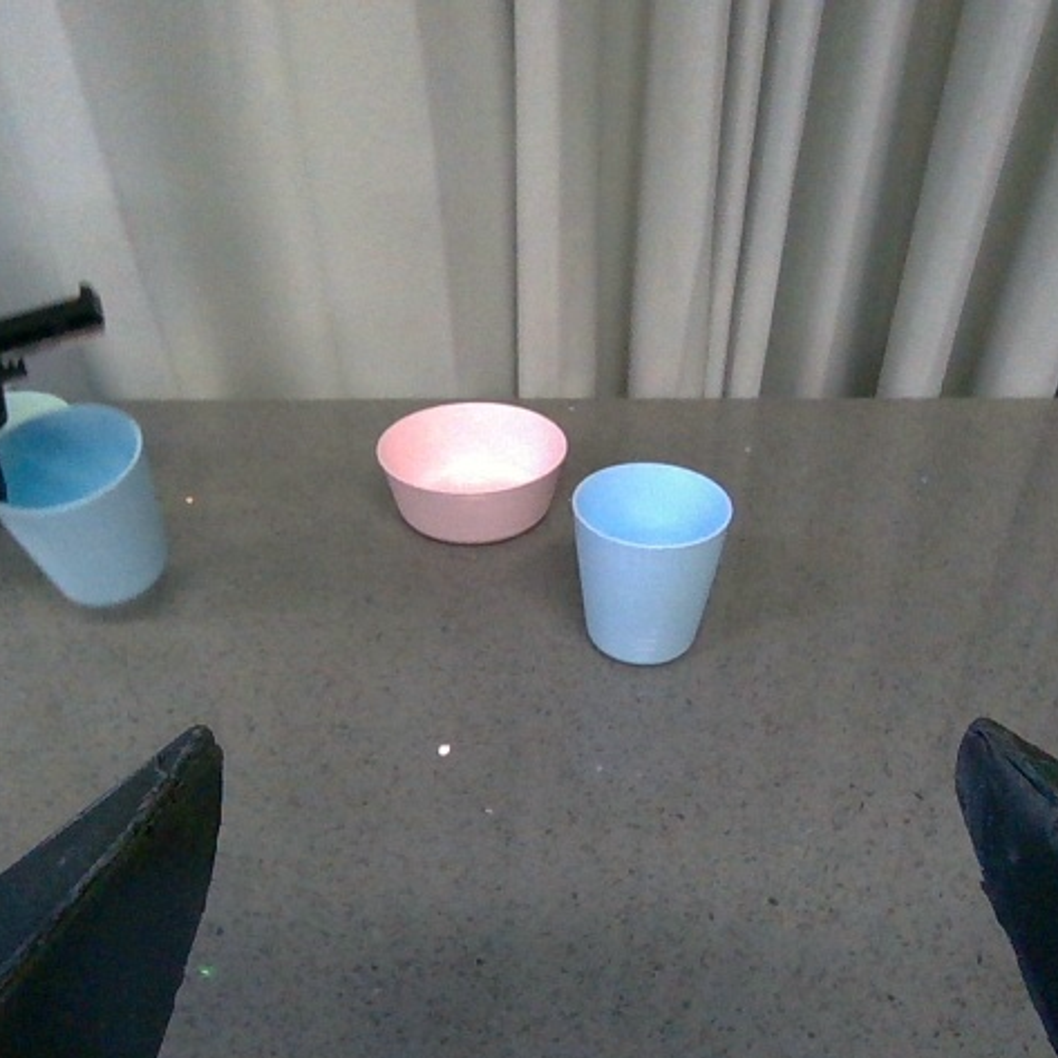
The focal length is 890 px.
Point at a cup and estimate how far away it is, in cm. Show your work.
Location: (654, 520)
Edge pixels: (653, 464), (653, 663)
Size in pixels = 663 - 464 = 199 px
Physical size ≈ 10.4 cm
Depth = focal length × physical size / size in pixels = 890 × 10.4 / 199 = 46.5 cm
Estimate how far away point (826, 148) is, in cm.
63.5
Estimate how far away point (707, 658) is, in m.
0.468
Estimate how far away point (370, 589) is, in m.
0.522
